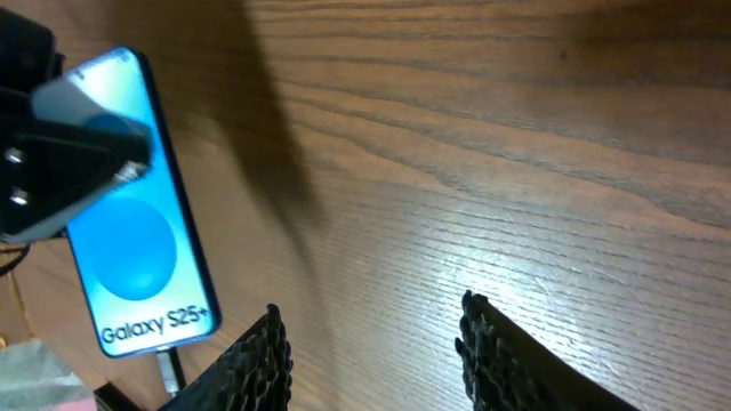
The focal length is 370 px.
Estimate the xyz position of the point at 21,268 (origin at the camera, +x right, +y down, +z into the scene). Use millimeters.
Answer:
(-638, 122, 687)

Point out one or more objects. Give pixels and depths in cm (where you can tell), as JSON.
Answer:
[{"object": "phone", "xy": [138, 217], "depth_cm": 19.1}, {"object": "cable", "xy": [173, 371]}]

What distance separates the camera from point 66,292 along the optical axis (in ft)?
1.859

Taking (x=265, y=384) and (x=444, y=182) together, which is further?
(x=444, y=182)

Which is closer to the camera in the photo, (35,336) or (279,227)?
(279,227)

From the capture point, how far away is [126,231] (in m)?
0.193

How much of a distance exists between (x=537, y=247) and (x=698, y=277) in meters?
0.056

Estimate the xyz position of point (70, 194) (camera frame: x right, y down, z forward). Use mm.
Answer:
(-147, -4, 185)

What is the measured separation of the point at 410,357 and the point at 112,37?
36.0cm

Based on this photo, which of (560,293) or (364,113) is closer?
(560,293)

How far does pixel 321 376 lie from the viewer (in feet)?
0.895

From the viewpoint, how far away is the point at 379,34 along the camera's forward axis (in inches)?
7.30

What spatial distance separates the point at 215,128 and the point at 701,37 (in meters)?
0.268

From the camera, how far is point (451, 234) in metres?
0.189

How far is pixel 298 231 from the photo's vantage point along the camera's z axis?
0.819ft

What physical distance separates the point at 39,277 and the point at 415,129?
2.463ft

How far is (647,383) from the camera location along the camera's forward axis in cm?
15.6

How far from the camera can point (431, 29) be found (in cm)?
17.1
